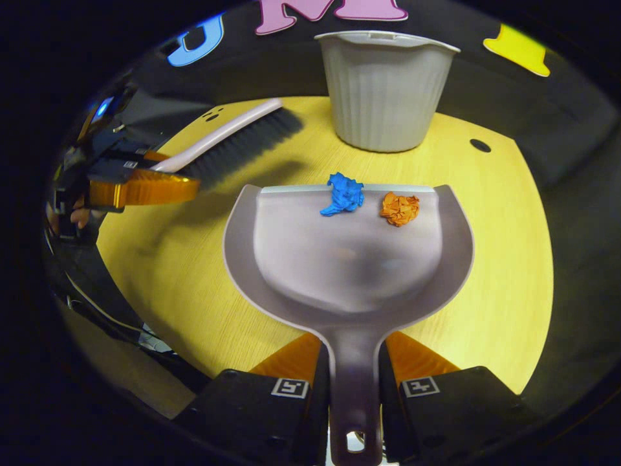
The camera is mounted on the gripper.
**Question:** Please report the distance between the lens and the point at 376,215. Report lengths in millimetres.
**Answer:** 188

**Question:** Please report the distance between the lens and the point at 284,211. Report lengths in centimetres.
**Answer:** 20.6

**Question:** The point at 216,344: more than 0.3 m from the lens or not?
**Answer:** nope

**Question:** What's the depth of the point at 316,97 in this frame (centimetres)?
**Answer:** 53.8

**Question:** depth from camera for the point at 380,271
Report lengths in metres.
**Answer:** 0.168

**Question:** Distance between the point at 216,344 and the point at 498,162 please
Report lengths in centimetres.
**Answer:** 62.0

